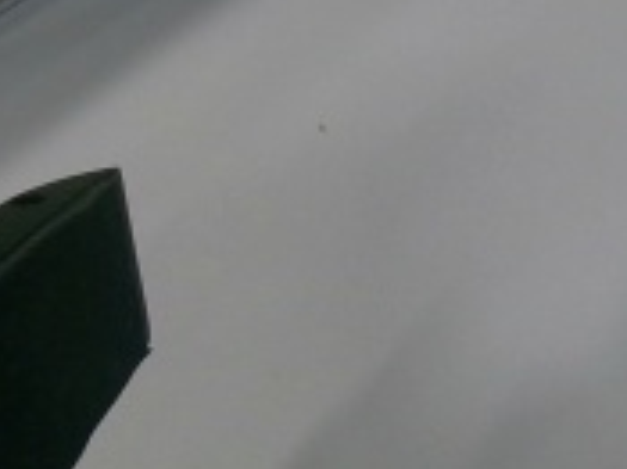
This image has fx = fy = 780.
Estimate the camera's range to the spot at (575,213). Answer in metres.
About 0.145 metres.
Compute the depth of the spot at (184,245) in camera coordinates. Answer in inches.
About 6.3 inches.
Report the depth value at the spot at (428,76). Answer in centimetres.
About 17.1 centimetres.
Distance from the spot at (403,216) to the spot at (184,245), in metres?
About 0.044 metres.
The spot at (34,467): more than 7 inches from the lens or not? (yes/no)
No.
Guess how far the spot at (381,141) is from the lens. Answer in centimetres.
About 16.4 centimetres.
